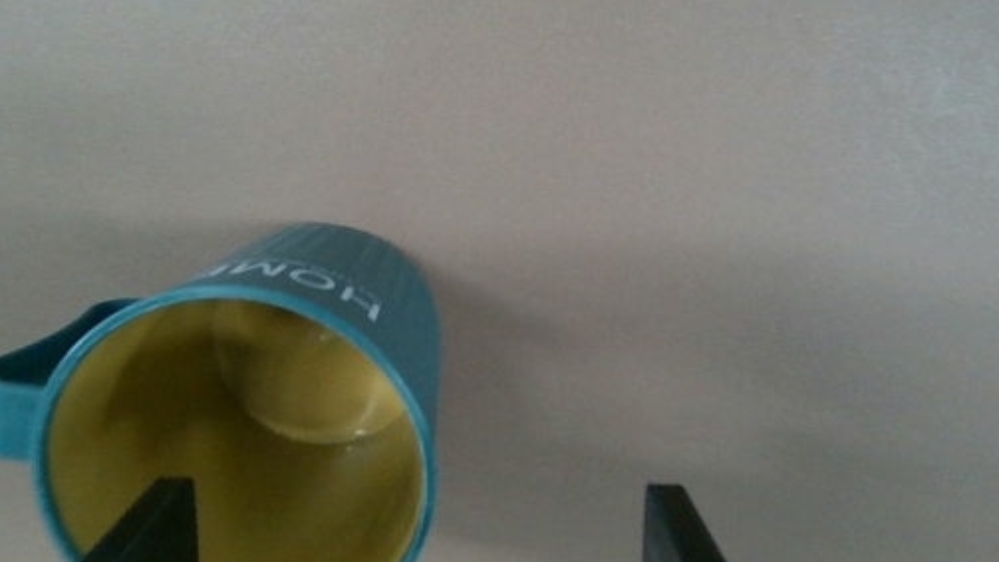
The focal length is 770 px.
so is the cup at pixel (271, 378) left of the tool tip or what Yes.
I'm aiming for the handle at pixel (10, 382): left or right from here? left
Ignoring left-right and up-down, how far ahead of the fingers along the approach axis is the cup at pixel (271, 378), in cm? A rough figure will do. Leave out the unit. 9
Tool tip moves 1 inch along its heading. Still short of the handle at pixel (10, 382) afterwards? No.
